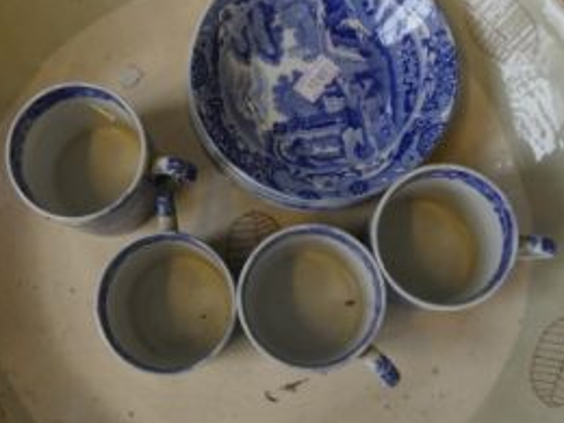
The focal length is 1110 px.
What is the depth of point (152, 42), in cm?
52.7
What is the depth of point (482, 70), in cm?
51.6
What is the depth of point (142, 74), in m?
0.524
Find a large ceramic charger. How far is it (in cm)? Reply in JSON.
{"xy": [244, 419], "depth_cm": 49.7}
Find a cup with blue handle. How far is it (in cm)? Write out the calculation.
Pixel: (165, 296)
Opposite edges: (165, 372), (168, 168)
Apparent size = √((168 - 165)² + (372 - 168)²) = 204 px
Real size ≈ 9.0 cm
Distance = focal length × real size / apparent size = 1110 × 9.0 / 204 = 49.0 cm
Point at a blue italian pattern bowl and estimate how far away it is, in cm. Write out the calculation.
Pixel: (322, 77)
Opposite edges: (202, 142), (441, 11)
Apparent size = √((441 - 202)² + (142 - 11)²) = 273 px
Real size ≈ 12.7 cm
Distance = focal length × real size / apparent size = 1110 × 12.7 / 273 = 51.6 cm
